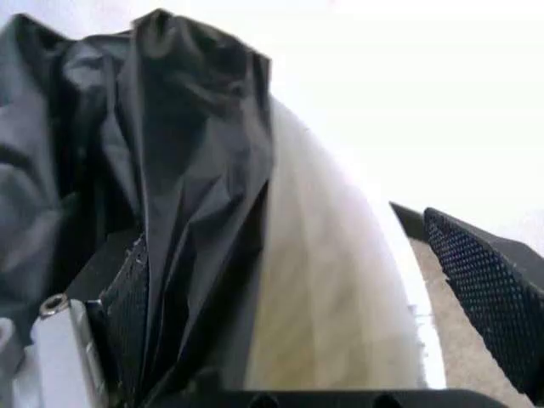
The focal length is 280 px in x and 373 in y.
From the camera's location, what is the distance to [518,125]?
0.389 meters

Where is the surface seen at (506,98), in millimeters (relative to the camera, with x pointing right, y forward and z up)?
(327, 371, 110)

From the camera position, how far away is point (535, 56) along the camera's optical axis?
1.099 ft

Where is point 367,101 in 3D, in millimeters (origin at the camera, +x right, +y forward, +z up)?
(148, 406, 115)

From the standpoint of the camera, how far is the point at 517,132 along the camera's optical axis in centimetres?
39.3

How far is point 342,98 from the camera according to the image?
1.333ft

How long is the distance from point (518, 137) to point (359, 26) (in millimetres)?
271

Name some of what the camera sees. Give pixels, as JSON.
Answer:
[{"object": "bin wall", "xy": [331, 306]}]

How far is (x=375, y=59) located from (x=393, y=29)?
34mm

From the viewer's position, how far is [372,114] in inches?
16.52

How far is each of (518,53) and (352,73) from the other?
0.651 feet

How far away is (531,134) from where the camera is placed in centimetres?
39.2

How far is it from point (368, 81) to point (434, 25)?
89mm

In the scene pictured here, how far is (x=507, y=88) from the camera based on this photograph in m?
0.364

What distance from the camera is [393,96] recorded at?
39.6 cm
